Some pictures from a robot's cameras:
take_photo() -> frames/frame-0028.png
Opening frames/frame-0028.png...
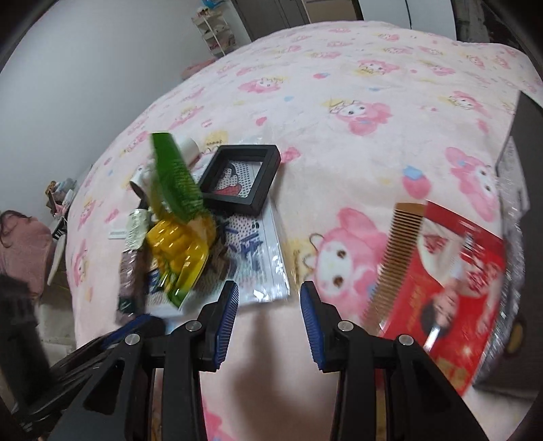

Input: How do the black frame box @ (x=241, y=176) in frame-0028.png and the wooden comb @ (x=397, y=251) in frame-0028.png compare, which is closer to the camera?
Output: The wooden comb.
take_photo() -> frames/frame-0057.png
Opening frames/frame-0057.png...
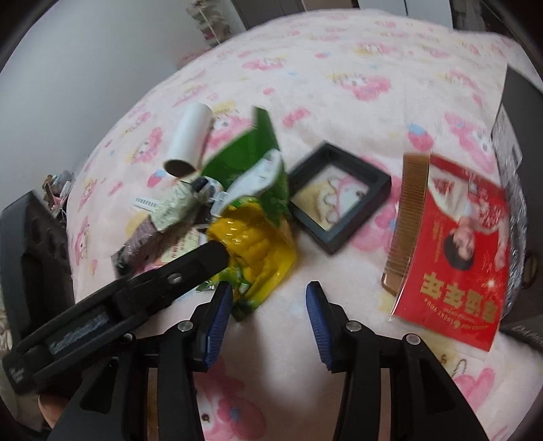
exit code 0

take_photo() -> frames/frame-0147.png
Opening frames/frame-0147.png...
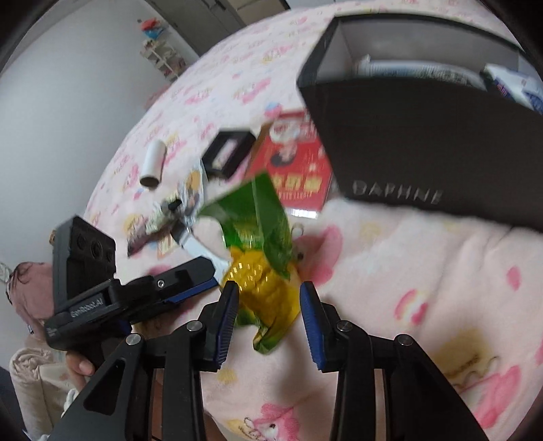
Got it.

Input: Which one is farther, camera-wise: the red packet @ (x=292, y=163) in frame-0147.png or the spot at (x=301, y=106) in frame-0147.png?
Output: The spot at (x=301, y=106) in frame-0147.png.
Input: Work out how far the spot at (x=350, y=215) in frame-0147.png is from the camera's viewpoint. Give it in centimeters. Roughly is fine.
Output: 15 centimeters.
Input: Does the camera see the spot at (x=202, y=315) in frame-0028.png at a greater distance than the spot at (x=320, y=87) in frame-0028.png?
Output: Nope.
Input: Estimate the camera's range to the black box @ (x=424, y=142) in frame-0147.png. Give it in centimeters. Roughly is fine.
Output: 8 centimeters.
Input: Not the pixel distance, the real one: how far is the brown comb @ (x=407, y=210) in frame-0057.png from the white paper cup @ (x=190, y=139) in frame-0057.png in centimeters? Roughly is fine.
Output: 23 centimeters.
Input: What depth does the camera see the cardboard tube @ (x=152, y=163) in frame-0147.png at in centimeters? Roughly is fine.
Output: 34 centimeters.
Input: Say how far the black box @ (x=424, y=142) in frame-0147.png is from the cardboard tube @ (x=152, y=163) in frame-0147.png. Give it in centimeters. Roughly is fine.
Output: 41 centimeters.
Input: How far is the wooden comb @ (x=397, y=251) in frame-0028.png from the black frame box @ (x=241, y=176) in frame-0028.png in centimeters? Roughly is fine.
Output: 15 centimeters.
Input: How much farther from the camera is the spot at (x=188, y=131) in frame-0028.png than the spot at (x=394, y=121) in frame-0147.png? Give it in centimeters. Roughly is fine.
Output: 23 centimeters.
